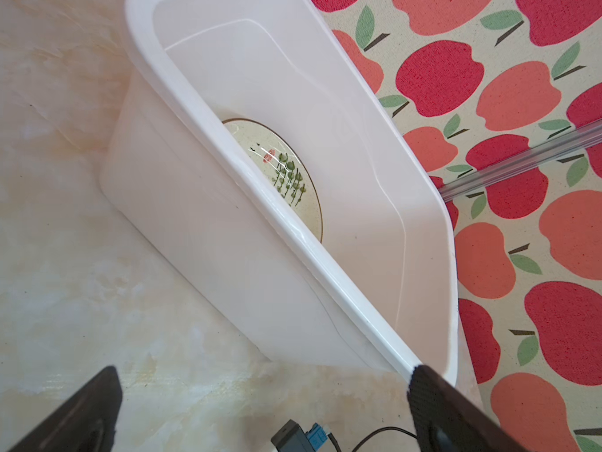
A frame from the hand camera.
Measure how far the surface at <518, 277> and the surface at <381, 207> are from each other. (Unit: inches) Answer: 22.2
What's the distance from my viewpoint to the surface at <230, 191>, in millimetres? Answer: 182
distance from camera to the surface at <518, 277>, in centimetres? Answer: 77.4
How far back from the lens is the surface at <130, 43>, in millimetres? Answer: 132
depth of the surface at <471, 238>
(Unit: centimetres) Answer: 86.8
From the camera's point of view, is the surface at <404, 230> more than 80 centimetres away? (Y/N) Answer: N
